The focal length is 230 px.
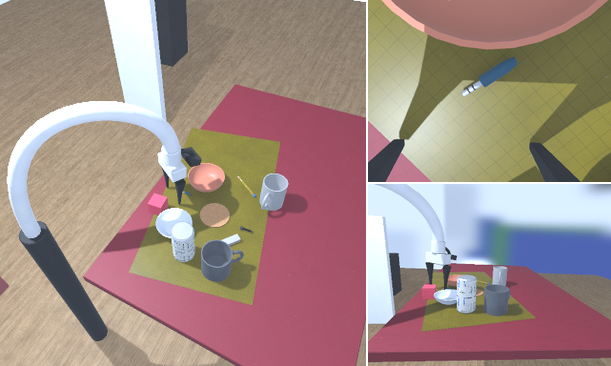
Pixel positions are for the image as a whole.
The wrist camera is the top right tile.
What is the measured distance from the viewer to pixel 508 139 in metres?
0.155

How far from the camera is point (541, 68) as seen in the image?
145 millimetres

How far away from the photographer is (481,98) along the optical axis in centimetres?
14.7

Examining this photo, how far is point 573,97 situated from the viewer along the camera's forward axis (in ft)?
0.495

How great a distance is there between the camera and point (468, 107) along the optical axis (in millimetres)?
148

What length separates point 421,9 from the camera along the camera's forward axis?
108mm
